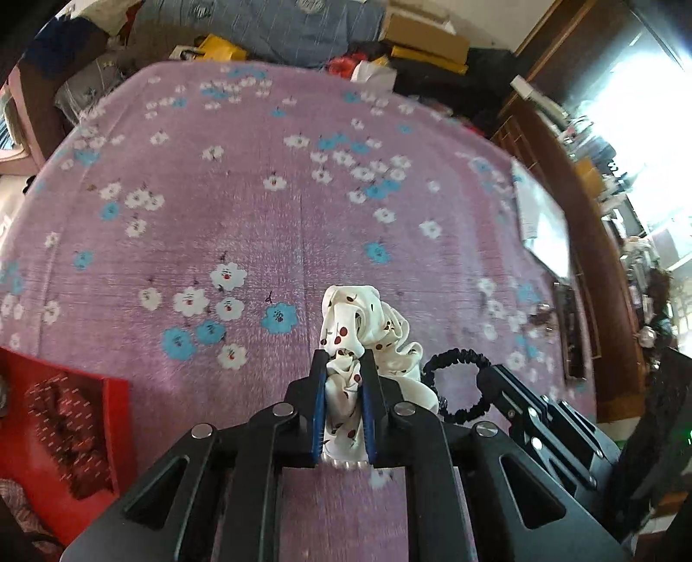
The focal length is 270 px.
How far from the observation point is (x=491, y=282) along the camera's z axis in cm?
26.9

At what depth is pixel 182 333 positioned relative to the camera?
161 mm

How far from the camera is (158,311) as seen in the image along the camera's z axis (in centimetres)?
16.0

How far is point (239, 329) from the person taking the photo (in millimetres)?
176

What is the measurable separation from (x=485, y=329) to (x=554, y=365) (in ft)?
0.498

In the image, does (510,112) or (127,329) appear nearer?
(127,329)

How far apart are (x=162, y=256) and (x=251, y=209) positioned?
0.086 m

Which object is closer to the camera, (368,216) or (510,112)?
(368,216)

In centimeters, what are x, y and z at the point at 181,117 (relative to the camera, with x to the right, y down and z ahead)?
(-19.8, -20.8, 22.8)

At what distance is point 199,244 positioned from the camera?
188 mm

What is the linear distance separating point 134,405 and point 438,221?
1.083ft

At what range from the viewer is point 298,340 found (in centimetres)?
18.7

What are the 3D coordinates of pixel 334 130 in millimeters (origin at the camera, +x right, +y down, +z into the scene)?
(-12, -193, 284)

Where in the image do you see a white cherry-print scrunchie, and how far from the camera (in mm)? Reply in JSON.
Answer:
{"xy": [368, 329], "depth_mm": 125}

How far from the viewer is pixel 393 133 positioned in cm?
31.7

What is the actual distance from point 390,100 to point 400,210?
246 mm

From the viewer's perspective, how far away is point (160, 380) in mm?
144

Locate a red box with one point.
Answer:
(65, 437)

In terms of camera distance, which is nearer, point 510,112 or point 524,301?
point 524,301
